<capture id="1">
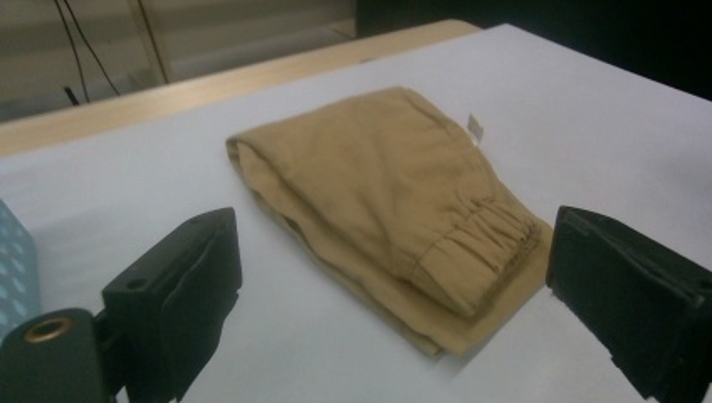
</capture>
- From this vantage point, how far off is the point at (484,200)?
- 9.2 in
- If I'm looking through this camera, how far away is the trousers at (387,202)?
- 9.1 in
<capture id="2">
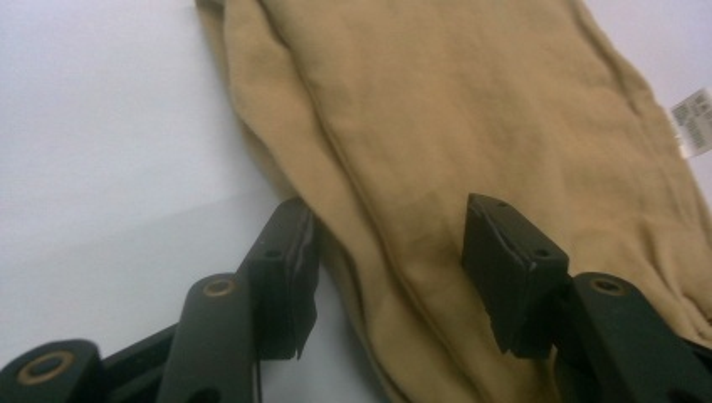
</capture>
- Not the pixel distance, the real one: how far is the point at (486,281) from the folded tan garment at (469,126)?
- 1.9 in
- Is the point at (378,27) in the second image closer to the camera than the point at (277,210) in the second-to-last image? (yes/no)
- yes
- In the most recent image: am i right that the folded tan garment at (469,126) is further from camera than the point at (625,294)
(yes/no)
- yes
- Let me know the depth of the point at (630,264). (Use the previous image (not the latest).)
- 2.7 in
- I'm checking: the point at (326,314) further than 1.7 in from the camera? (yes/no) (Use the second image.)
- yes
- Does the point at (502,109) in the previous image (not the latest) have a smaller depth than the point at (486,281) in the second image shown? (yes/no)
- no
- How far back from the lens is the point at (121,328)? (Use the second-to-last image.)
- 2.4 in
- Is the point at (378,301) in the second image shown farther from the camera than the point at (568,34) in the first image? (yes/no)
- no
